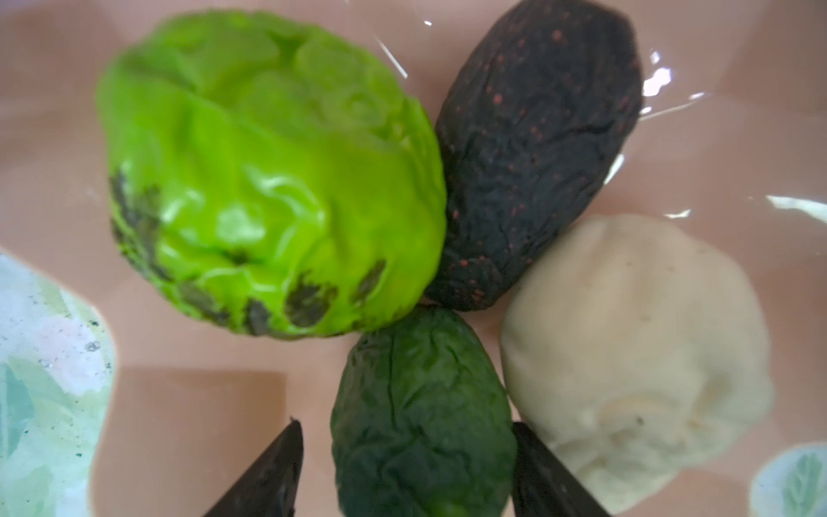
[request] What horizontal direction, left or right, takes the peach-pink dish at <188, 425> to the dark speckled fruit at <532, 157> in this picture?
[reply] Right
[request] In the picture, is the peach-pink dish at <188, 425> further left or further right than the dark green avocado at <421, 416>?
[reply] Left
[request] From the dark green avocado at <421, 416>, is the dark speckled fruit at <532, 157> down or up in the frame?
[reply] Up
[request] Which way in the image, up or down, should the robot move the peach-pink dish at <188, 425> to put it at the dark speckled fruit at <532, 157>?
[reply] Up
